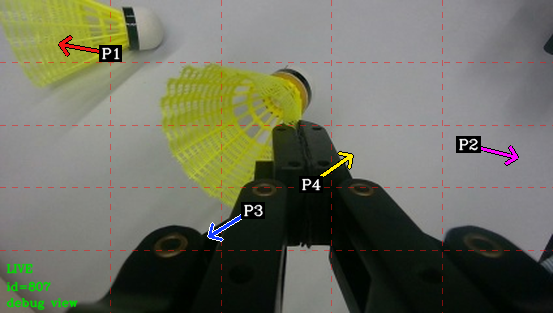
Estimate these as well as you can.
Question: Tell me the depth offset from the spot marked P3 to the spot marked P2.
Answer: Relative to the camera, the spot marked P2 is deeper than the spot marked P3 by 5.3 inches.

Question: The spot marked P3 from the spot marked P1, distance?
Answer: In the real scene, the spot marked P3 and the spot marked P1 are separated by 6.2 inches, point to point.

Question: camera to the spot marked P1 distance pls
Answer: The distance from the camera to the spot marked P1 comes out to 6.2 inches.

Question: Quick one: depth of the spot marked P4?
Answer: Relative to the camera, the spot marked P4 sits at a depth of 7.8 inches.

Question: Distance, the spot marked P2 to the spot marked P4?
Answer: The straight-line distance between the spot marked P2 and the spot marked P4 is 5.0 inches.

